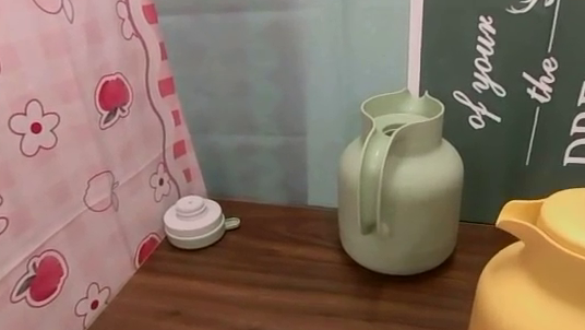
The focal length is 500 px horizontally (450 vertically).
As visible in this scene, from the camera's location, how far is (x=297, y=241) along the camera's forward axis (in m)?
0.758

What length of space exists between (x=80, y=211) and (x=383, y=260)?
374mm

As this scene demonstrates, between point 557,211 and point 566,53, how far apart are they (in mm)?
322

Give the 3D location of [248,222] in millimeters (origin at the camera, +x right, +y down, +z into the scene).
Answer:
(-69, 102, 806)

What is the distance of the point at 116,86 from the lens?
639mm

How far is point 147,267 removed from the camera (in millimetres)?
731

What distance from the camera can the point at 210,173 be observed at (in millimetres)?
843

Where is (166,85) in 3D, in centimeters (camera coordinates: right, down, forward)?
(-18.2, -12.7, 73.6)

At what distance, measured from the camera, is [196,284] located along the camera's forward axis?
2.261 feet

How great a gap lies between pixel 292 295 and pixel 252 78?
33.5 cm

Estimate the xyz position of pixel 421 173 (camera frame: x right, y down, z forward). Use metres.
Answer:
(0.150, 0.011, 0.581)

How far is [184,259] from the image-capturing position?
746mm

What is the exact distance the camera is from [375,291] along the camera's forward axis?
25.10 inches

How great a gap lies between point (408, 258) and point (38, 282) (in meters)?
0.428

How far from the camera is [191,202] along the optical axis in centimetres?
74.7

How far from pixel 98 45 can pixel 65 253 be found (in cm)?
27.2

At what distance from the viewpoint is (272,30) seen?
66.7 cm
